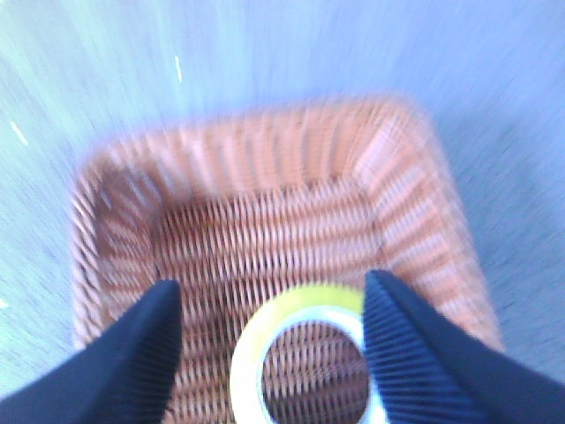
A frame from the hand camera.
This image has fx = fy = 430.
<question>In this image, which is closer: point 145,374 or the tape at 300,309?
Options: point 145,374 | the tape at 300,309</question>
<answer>point 145,374</answer>
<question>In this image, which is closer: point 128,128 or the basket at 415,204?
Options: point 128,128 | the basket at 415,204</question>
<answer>the basket at 415,204</answer>
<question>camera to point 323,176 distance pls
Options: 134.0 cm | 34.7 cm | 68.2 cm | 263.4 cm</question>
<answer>34.7 cm</answer>
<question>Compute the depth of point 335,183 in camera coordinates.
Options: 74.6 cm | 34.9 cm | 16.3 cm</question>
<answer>34.9 cm</answer>
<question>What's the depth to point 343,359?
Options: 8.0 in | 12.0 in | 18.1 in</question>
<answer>12.0 in</answer>
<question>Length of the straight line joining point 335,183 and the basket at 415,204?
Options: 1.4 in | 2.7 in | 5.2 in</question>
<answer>2.7 in</answer>
